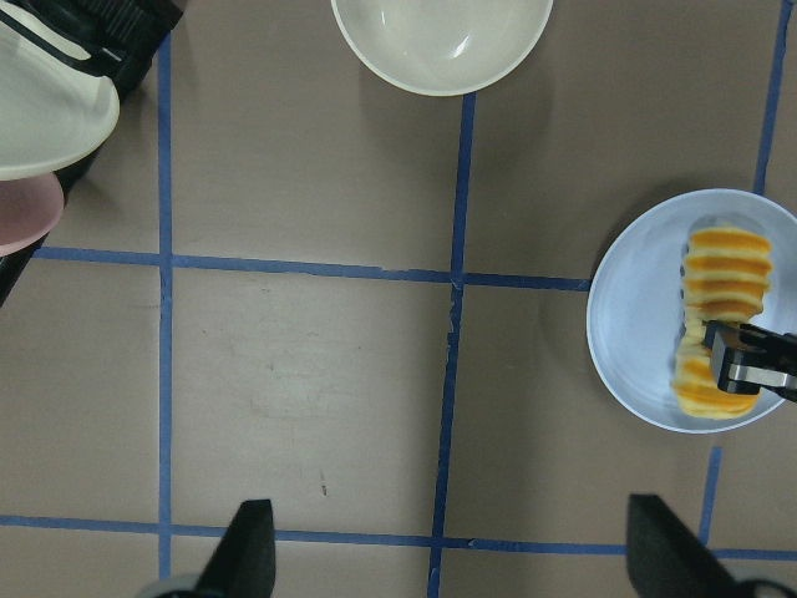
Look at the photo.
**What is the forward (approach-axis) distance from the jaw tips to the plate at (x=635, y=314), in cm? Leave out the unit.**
32.8

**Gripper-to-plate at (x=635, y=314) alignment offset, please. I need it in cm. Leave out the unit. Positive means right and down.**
18.4, -1.1

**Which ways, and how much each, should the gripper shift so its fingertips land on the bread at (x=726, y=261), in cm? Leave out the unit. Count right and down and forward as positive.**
23.9, -5.8, 29.2

